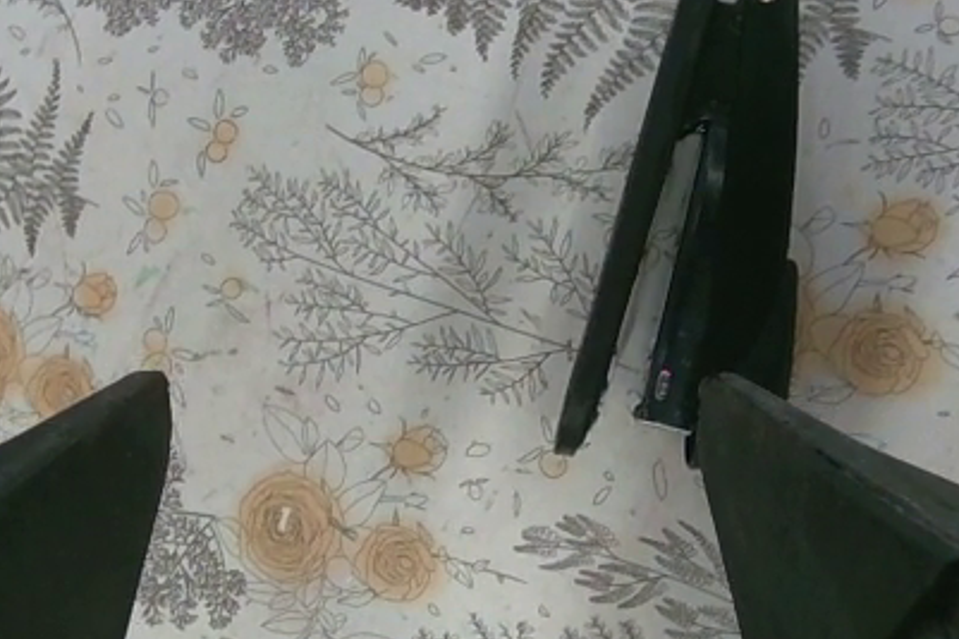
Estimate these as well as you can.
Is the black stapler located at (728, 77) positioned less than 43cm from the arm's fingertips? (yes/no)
yes
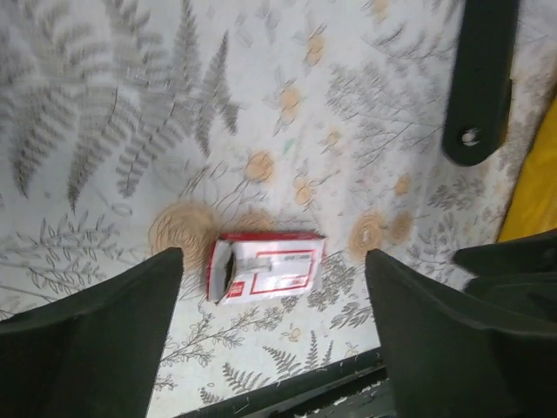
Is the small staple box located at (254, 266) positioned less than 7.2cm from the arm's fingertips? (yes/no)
yes
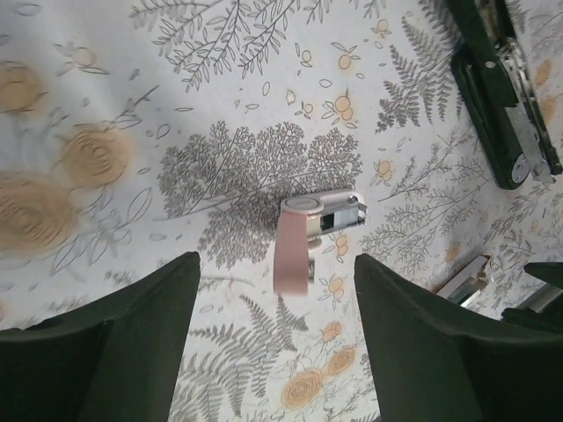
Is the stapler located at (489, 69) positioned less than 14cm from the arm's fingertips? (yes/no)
no
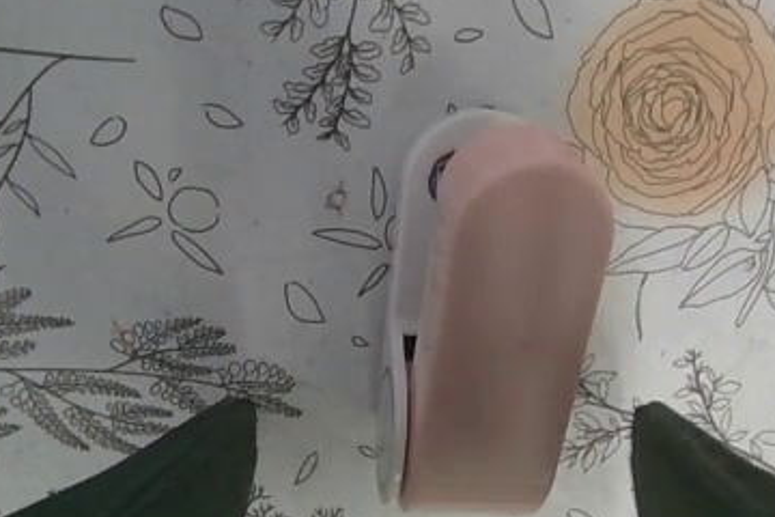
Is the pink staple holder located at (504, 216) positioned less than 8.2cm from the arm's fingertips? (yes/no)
yes
